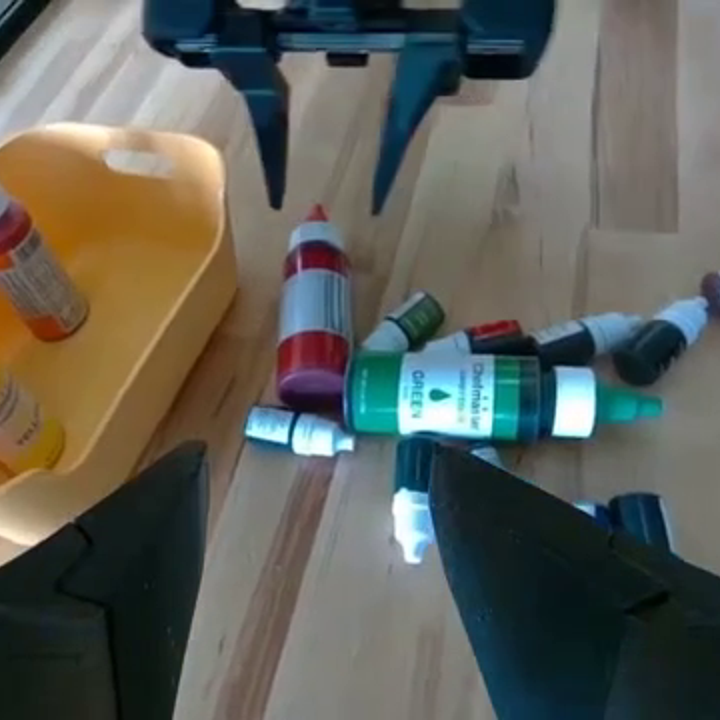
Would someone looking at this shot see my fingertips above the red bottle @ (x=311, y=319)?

no

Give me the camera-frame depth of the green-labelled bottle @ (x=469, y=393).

~26.2 centimeters

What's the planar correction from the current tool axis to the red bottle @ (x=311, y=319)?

0.7 centimeters right / 2.6 centimeters down

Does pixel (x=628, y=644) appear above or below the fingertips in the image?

below

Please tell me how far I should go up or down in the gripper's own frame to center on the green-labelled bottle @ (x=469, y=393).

4.4 centimeters down

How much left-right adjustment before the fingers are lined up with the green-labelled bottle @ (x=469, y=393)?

6.8 centimeters right

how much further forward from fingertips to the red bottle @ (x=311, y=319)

~19.2 centimeters

